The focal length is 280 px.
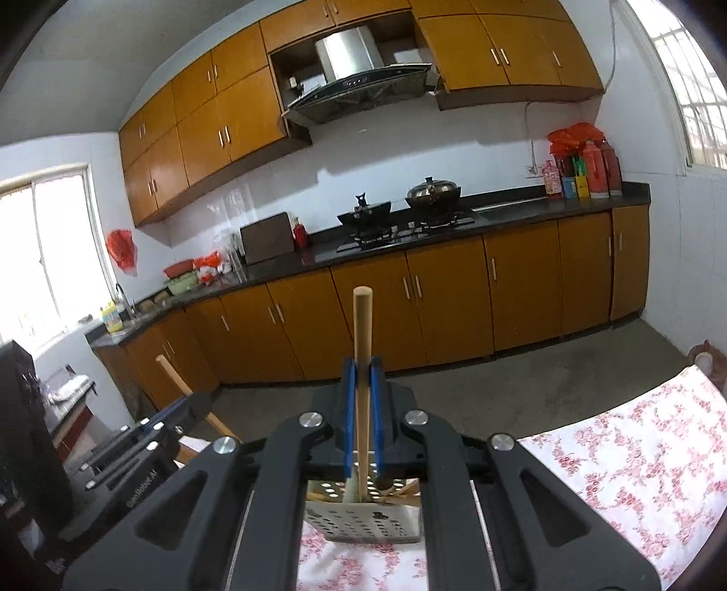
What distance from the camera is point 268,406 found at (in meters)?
1.61

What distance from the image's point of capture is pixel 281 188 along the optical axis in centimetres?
183.6

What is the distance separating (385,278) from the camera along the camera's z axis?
1.35 m

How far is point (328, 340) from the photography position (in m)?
1.54

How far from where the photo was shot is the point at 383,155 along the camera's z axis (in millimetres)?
1641

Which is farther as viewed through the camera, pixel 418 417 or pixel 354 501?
pixel 354 501

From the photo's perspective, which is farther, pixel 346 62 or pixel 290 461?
pixel 346 62

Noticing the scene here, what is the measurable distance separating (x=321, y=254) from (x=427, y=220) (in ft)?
2.00

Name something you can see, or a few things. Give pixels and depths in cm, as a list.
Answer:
- perforated holder (363, 518): 21.4 cm

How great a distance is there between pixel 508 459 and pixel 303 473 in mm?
55

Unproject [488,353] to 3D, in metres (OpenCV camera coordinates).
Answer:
(0.702, 0.312, 1.421)

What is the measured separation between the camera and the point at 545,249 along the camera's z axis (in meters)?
1.15

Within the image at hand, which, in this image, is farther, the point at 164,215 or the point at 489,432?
the point at 164,215

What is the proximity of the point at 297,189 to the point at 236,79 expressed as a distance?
0.91 meters

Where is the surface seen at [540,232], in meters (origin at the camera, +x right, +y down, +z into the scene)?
(0.859, -0.312, 1.125)

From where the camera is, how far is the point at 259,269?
1690 mm

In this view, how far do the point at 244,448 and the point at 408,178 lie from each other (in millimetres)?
1820

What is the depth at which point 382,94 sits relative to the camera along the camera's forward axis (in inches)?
51.78
